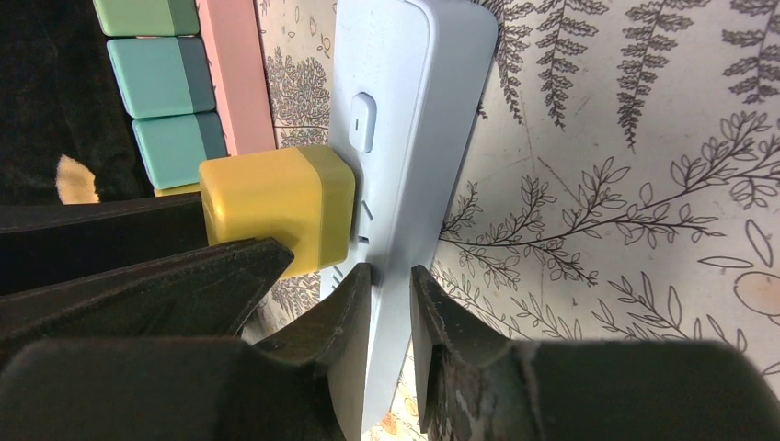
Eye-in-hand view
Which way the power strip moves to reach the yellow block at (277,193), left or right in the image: left.
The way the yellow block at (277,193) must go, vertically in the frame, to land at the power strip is up.
